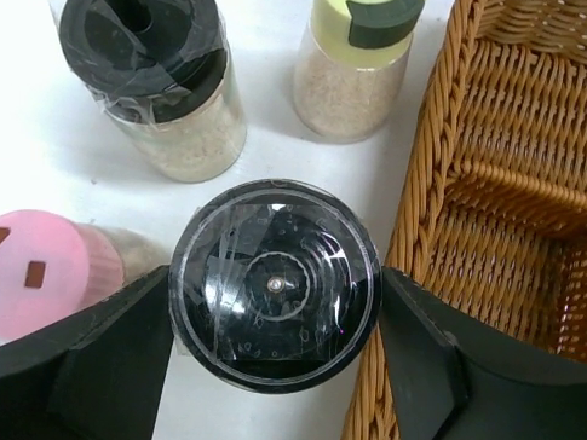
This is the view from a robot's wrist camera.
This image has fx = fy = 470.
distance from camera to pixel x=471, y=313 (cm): 26
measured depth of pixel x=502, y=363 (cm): 7
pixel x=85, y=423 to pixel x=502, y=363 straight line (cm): 7
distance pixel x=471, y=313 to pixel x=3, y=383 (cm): 24
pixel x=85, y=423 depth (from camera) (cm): 8
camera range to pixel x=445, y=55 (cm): 23
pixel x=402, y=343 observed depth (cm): 11
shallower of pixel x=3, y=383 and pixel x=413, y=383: pixel x=3, y=383
